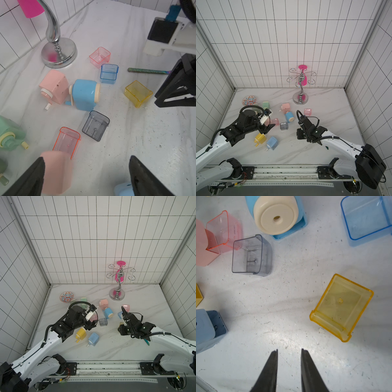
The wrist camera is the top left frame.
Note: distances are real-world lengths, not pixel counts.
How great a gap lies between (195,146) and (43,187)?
336mm

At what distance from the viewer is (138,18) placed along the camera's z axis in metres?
0.535

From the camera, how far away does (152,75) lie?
15.18 inches

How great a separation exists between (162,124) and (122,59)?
23.4cm

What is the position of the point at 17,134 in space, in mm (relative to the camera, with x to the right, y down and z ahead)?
(-202, 87, 250)

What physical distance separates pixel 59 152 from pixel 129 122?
0.633ft

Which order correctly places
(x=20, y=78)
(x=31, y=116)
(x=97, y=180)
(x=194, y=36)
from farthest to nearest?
(x=20, y=78), (x=31, y=116), (x=97, y=180), (x=194, y=36)

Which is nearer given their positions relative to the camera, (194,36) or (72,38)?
(194,36)

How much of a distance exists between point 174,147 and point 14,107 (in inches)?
17.98

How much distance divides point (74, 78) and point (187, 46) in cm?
29.0

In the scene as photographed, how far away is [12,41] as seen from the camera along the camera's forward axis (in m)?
0.404

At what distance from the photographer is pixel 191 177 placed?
0.260 m

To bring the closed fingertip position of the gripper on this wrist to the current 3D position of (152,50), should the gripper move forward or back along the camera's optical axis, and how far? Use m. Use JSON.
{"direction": "forward", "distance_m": 0.097}

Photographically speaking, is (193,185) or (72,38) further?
(72,38)

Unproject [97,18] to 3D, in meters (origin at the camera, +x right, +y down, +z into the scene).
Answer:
(-0.007, -0.365, 0.547)

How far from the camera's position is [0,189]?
22.8 cm

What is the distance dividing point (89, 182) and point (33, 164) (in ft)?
0.705

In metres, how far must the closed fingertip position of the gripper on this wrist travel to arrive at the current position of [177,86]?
0.187

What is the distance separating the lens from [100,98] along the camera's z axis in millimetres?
343

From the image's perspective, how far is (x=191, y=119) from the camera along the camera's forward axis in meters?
0.318

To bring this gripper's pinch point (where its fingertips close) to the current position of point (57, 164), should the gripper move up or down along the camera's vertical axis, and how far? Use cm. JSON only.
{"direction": "down", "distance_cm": 6.3}

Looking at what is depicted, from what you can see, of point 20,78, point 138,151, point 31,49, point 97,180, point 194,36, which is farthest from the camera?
point 31,49

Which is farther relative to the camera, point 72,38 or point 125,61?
point 72,38

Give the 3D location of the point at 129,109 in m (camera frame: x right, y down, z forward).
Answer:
(0.086, 0.031, 0.329)

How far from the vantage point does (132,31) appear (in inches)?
19.42

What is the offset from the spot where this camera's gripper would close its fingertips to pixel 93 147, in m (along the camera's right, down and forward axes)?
(0.001, 0.065, 0.184)

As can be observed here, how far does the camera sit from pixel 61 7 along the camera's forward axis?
0.518m
